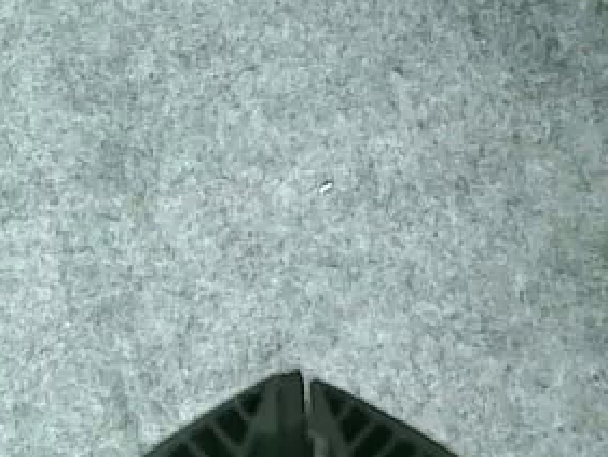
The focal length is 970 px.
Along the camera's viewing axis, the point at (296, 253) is 10.0 inches out.
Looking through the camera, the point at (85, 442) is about 10.5 inches away.
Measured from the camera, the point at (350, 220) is 9.9 inches away.
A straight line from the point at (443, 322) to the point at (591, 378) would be 1.6 inches long.
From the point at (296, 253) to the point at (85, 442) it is 3.1 inches.
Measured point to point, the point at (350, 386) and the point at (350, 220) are 1.7 inches apart.
